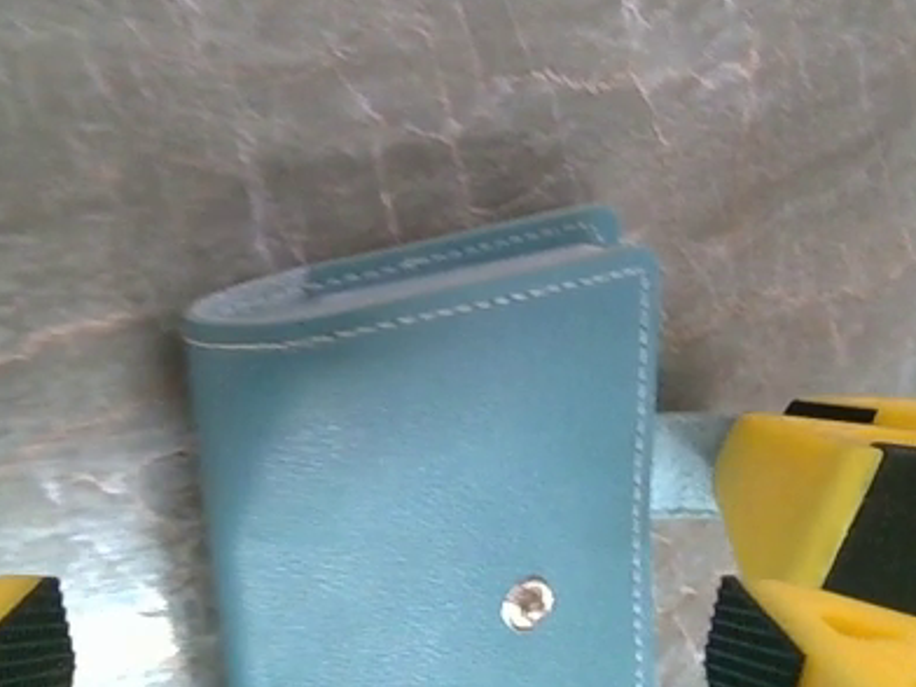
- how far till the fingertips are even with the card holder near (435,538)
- about 1.2 in
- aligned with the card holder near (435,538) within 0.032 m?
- yes
